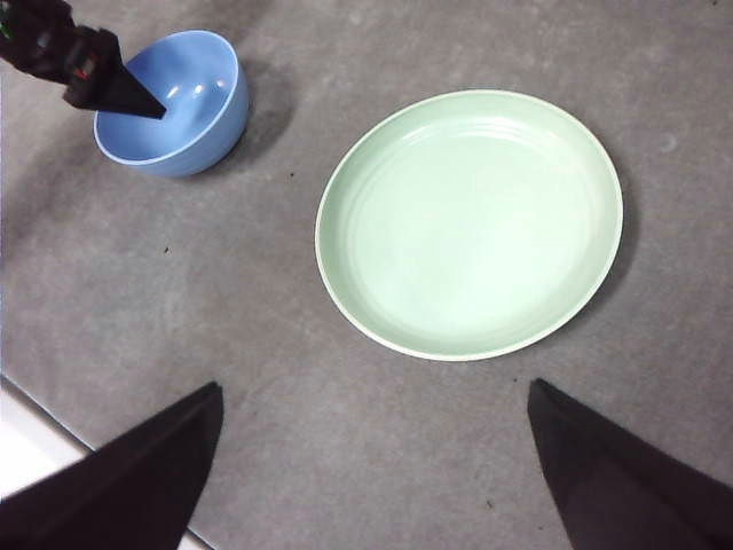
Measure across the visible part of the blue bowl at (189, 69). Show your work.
Real size ~ 13.5 cm
Edges: (140, 170), (223, 38)
Apparent size = sqrt((223 - 140)**2 + (170 - 38)**2) = 156 px
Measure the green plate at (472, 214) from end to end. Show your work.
Real size ~ 19.8 cm
Edges: (330, 295), (608, 156)
Apparent size = sqrt((608 - 330)**2 + (295 - 156)**2) = 311 px
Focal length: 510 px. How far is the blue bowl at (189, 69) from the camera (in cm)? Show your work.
Depth = focal length * real size / apparent size = 510 * 13.5 / 156 = 44.1 cm
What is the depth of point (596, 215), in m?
0.326
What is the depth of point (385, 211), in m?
0.380
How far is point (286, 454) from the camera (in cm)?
33.5
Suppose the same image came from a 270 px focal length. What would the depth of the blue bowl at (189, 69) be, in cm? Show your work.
Depth = focal length * real size / apparent size = 270 * 13.5 / 156 = 23.4 cm
